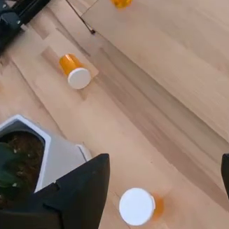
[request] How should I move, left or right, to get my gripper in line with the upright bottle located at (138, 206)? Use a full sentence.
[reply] The side of the gripper that the upright bottle located at (138, 206) is on is the left.
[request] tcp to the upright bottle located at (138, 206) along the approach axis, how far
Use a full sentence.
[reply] To be level with the upright bottle located at (138, 206), the gripper must still advance 5.2 inches.
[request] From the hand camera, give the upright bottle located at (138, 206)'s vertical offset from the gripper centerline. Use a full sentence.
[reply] To line the gripper up with the upright bottle located at (138, 206) in its own frame, it must move 5.6 inches down.
